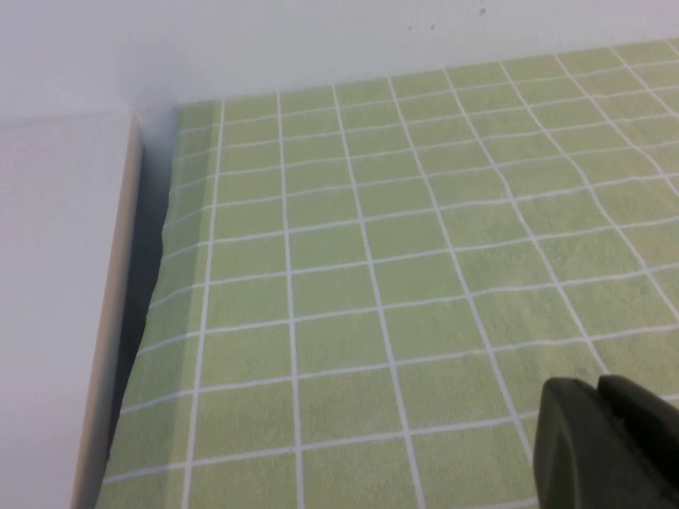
Compute the depth of point (327, 391) in camera coordinates.
A: 31.7 cm B: 17.4 cm
=> A: 31.7 cm
Give the depth of point (279, 83) relative to the camera.
A: 12.2 cm B: 5.5 cm C: 58.7 cm D: 26.7 cm
=> C: 58.7 cm
In this picture, how far from the camera is point (671, 292)?
A: 21.3 cm B: 34.8 cm C: 56.8 cm
=> B: 34.8 cm
How far is point (141, 379) from me, looking through this camera?
A: 51.7 cm B: 33.7 cm
=> B: 33.7 cm
